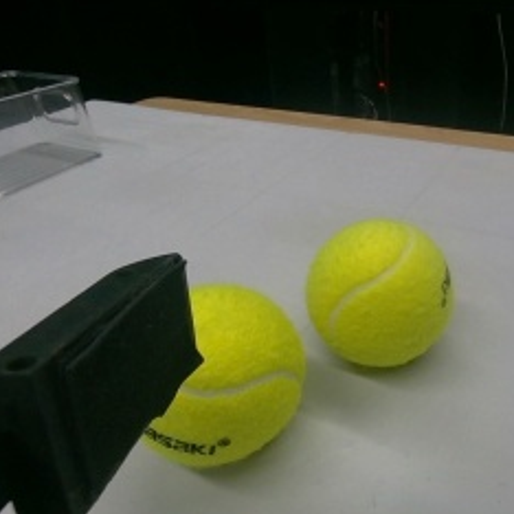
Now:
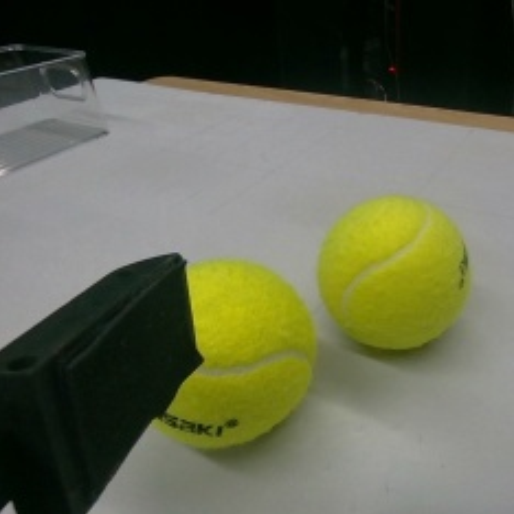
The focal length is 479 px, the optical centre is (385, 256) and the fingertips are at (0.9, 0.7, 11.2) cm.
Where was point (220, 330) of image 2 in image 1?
[212, 353]
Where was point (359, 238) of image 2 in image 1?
[344, 261]
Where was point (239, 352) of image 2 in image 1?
[230, 374]
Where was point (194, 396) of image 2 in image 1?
[187, 417]
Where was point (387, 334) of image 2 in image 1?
[373, 353]
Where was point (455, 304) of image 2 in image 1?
[438, 322]
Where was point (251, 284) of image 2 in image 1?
[241, 308]
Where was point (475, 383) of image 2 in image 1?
[460, 398]
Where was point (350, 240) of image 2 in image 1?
[336, 263]
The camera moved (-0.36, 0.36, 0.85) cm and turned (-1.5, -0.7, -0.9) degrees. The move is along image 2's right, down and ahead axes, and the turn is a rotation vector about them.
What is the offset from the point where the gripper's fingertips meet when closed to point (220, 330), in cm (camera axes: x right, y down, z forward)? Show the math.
Same point in image 1: (212, 353)
Lens distortion: small
With the camera's turn undone = (212, 353) rotated by (1.5, 0.7, 0.9) degrees = (218, 337)
Shift in y = 337 − 330 = 7 px, too small to triangulate
Depth by eye ≈ 14.4 cm
Right of the camera = (x − centre x) × depth / focal length = (220 − 385) × 14.4 / 479 = -5.0 cm
Down from the camera = (y − centre y) × depth / focal length = (330 − 256) × 14.4 / 479 = 2.2 cm
From the fingertips = (right, down, depth) − fingertips = (-5.0, 2.2, 14.4) − (0.9, 0.7, 11.2) = (-5.9, 1.5, 3.2) cm
If I closed now, would that point be between the fingertips? no
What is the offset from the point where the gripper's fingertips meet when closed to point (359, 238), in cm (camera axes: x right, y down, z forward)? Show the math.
Same point in image 1: (344, 261)
Lens distortion: small
With the camera's turn undone = (344, 261) rotated by (1.5, 0.7, 0.9) degrees = (350, 248)
Shift in y = 248 − 238 = 10 px
Pixels from centre = 248 − 256 = -8 px
Depth = (focal length × move down − pixels from centre × move ahead) / shift = (479 × 0.36 − (-8) × 0.85) / 10 = (172.44 − (-6.8)) / 10 = 179.24 / 10 = 17.9 cm
Right of the camera = (x − centre x) × depth / focal length = (359 − 385) × 17.9 / 479 = -1.0 cm
Down from the camera = (y − centre y) × depth / focal length = (238 − 256) × 17.9 / 479 = -0.7 cm
From the fingertips = (right, down, depth) − fingertips = (-1.0, -0.7, 17.9) − (0.9, 0.7, 11.2) = (-1.9, -1.4, 6.7) cm
If I closed now, would that point be between the fingertips? no
